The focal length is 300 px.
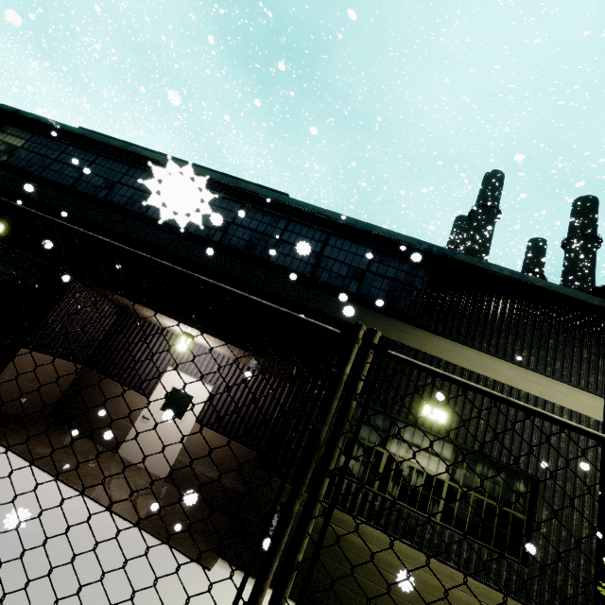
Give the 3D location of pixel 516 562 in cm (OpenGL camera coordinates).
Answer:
(371, -451, -524)

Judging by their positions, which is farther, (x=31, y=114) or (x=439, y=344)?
(x=31, y=114)

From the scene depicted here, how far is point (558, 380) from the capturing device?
6.31 meters

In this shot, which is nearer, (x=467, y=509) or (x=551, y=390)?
(x=467, y=509)

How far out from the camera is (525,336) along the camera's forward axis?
266 inches

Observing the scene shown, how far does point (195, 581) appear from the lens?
4.45 metres

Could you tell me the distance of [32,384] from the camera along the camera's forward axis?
24.7 feet

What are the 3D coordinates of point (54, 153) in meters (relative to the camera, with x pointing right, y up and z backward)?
(-7.87, 4.72, -9.59)

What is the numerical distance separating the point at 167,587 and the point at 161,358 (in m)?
5.69

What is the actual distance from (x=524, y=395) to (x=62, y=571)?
797cm

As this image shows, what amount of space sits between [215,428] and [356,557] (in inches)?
173

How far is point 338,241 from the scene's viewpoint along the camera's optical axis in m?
8.02

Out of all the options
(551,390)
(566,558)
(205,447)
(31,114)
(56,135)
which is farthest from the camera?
(31,114)

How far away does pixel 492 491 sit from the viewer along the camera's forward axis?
573cm

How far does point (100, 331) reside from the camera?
8945 millimetres

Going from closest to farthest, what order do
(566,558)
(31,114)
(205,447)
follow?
(566,558)
(205,447)
(31,114)

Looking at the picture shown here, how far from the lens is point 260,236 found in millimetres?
8148

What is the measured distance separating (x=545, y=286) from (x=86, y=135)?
1359cm

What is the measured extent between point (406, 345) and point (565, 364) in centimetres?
337

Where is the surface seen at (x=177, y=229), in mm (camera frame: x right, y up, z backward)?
(-3367, 1970, -8133)

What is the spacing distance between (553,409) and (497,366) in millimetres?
1257

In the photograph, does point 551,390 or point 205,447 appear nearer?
point 551,390

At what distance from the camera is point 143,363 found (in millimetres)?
8750
